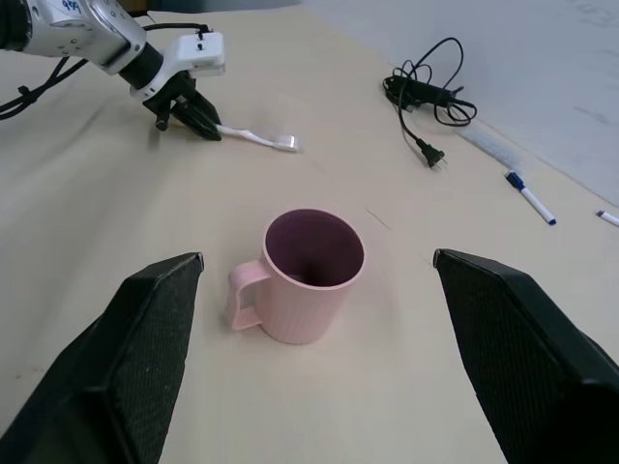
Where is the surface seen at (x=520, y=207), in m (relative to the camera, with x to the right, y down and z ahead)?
(0.316, -0.035, 0.550)

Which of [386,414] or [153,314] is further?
[386,414]

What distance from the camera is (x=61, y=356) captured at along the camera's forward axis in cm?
5.9

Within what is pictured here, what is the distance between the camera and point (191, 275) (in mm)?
94

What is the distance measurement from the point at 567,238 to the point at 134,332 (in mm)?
611

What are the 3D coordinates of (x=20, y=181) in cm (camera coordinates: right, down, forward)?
(-28.8, -5.1, 38.5)

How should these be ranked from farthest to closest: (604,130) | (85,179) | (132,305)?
(604,130) > (85,179) > (132,305)

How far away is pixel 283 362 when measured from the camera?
1.041 feet

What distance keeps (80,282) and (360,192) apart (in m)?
0.328

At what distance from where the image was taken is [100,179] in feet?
1.345

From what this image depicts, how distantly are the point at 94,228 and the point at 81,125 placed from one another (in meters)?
0.170

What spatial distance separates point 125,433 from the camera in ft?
0.192

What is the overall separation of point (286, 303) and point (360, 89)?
508 millimetres

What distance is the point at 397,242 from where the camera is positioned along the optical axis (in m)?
0.446

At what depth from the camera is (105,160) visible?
0.429m

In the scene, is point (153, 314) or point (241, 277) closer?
point (153, 314)

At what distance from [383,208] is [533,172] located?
32.0cm

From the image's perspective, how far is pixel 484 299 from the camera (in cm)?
7.8

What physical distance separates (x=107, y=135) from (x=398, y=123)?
433 millimetres

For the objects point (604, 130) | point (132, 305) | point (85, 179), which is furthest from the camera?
point (604, 130)

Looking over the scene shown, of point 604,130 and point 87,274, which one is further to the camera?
point 604,130

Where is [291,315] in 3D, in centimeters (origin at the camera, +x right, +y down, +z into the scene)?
(-0.9, 6.6, 30.0)

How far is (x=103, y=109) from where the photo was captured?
487 millimetres
